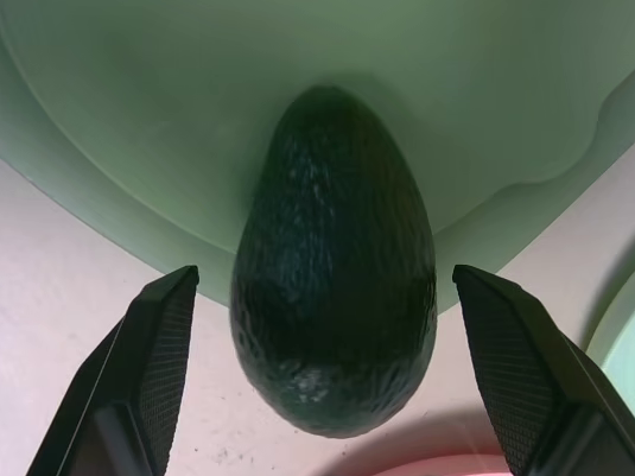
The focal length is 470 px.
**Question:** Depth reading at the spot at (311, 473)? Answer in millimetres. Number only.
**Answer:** 197

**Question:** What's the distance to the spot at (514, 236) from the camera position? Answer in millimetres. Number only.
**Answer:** 163

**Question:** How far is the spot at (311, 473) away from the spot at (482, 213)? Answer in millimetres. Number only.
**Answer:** 129

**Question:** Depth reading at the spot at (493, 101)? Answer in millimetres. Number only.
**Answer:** 143

